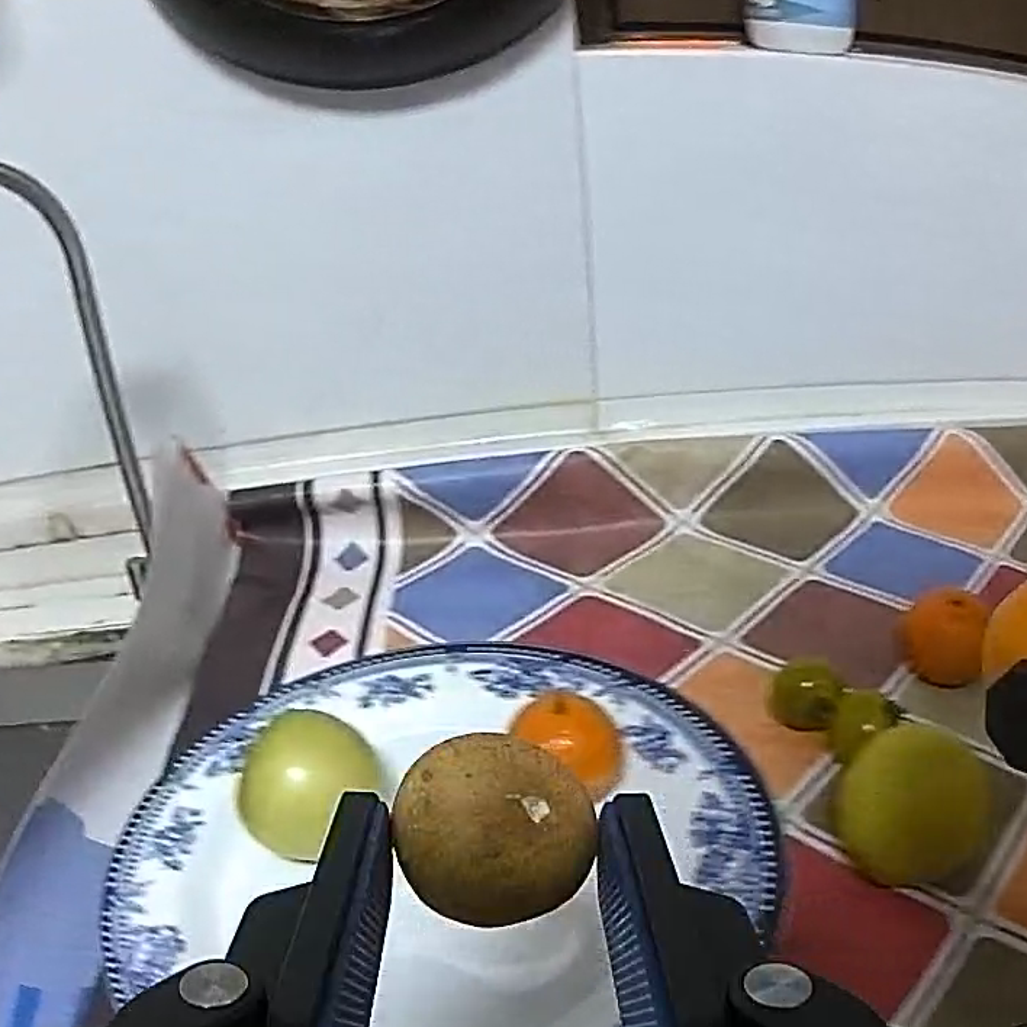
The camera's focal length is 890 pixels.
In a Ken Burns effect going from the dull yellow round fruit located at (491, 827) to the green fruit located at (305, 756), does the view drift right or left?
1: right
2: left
2
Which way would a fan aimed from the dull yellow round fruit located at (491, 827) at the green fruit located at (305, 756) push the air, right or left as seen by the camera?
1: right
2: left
2
